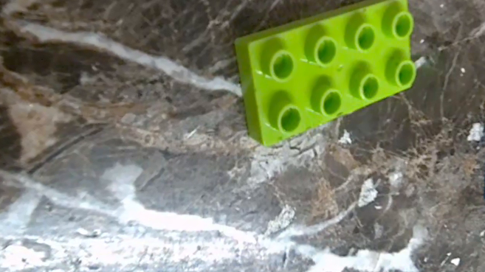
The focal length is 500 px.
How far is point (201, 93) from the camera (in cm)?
15.1
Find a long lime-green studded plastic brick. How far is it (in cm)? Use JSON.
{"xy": [322, 65], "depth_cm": 15.3}
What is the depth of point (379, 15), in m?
0.167
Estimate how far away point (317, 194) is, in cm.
18.1
